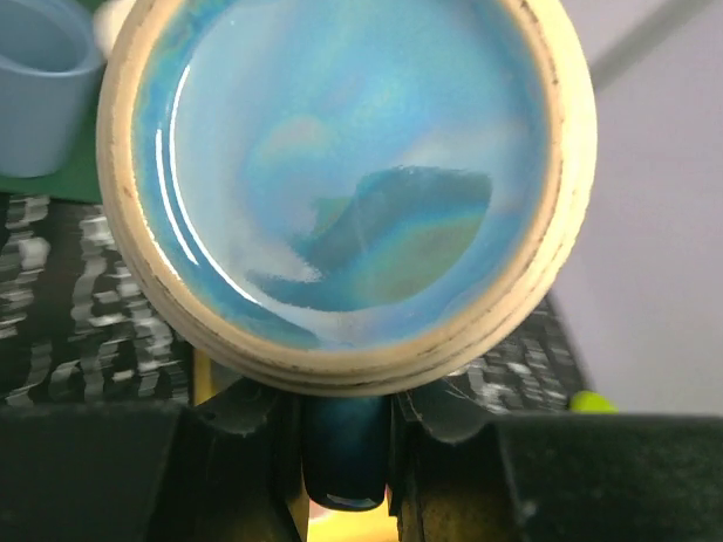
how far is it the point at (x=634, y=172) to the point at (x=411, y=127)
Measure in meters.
0.852 m.
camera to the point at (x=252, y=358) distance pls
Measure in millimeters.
77 mm.
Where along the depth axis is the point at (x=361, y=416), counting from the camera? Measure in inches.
3.6 in.
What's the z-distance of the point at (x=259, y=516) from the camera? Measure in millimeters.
63 mm.
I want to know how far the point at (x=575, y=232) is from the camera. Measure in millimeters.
71 mm.
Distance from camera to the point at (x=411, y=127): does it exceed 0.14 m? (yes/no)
No.
